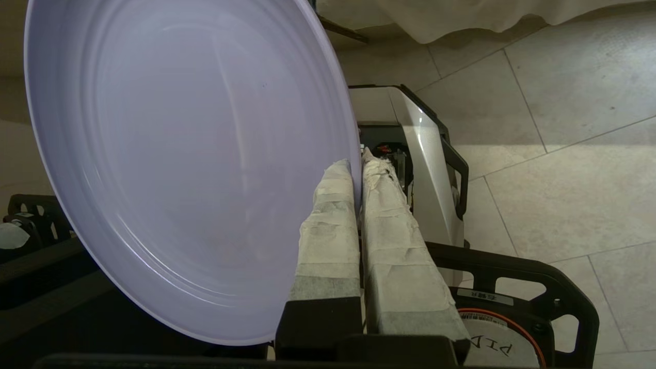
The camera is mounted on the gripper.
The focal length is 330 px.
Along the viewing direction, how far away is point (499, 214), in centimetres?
That's 103.4 centimetres.
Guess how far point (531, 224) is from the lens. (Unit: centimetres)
About 100.3 centimetres.
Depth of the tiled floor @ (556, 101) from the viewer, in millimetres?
896 millimetres.
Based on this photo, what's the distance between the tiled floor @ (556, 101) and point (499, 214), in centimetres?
Around 35.9 centimetres.
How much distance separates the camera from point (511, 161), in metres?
0.980 metres from the camera.
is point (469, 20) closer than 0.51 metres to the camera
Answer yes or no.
No.
